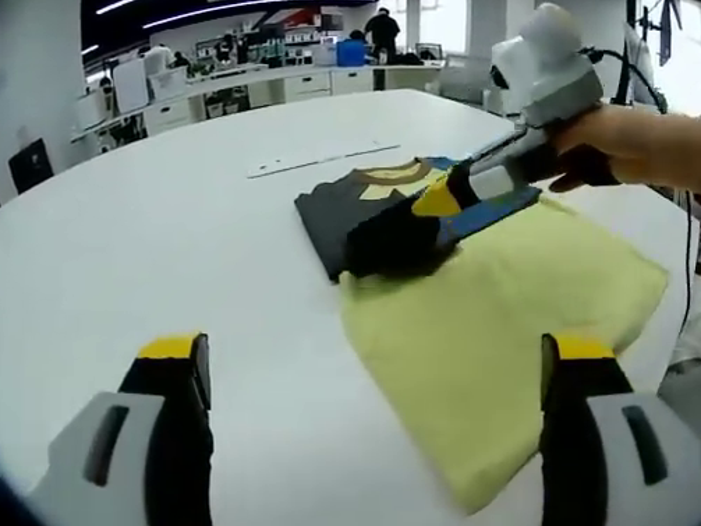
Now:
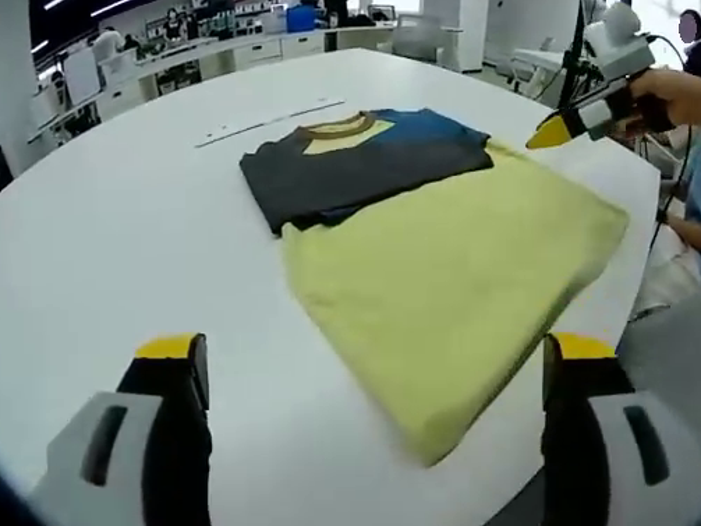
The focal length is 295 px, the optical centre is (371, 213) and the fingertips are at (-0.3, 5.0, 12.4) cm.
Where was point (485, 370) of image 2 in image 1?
[527, 425]
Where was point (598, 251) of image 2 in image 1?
[638, 307]
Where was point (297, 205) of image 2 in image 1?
[354, 251]
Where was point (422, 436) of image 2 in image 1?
[464, 484]
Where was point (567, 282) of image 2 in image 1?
[609, 339]
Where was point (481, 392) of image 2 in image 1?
[522, 447]
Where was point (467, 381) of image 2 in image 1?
[509, 435]
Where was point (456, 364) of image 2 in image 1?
[502, 419]
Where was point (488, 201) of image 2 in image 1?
[536, 253]
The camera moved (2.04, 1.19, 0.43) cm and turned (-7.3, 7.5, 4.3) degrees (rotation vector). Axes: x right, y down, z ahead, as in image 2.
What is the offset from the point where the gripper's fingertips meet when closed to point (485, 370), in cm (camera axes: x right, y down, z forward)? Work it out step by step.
Same point in image 1: (527, 425)
Lens distortion: too large to triangulate
Estimated depth ≈ 15.9 cm
Right of the camera ≈ 7.3 cm
Down from the camera ≈ 10.0 cm
Offset = (right, down, depth) − fingertips = (7.3, 10.0, 15.9) − (-0.3, 5.0, 12.4) = (7.6, 5.0, 3.5) cm
Between the fingers? no
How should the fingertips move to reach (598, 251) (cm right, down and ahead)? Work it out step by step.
Same point in image 1: (638, 307)
Lens distortion: too large to triangulate
Estimated depth ≈ 24.0 cm
Right of the camera ≈ 23.9 cm
Down from the camera ≈ 4.0 cm
Offset = (right, down, depth) − fingertips = (23.9, 4.0, 24.0) − (-0.3, 5.0, 12.4) = (24.2, -1.0, 11.6) cm
Between the fingers? no
